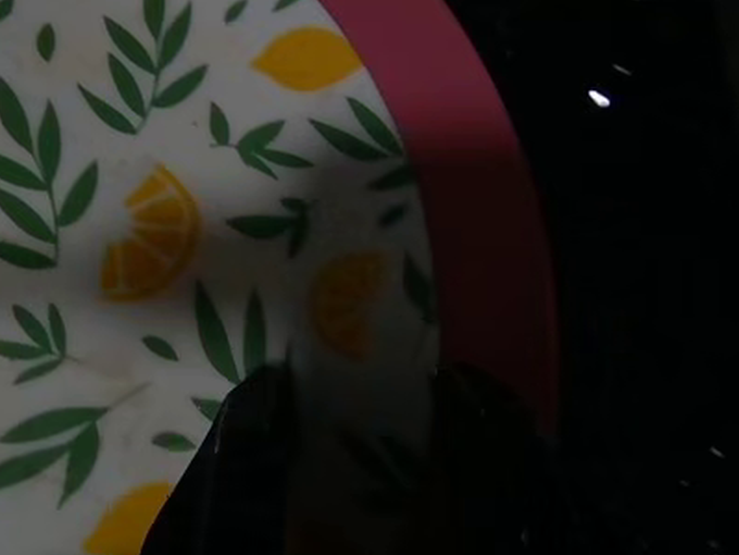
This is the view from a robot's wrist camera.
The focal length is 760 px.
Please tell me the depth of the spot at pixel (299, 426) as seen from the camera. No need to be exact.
roughly 11 cm

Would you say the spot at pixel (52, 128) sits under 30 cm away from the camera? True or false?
true

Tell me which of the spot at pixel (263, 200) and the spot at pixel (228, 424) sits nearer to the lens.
the spot at pixel (228, 424)

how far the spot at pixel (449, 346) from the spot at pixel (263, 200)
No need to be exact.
roughly 4 cm

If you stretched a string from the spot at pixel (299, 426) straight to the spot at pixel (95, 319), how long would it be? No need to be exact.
roughly 3 cm

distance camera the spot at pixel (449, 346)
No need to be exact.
roughly 11 cm

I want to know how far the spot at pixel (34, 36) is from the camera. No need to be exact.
roughly 12 cm

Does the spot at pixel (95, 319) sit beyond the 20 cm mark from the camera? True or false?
false

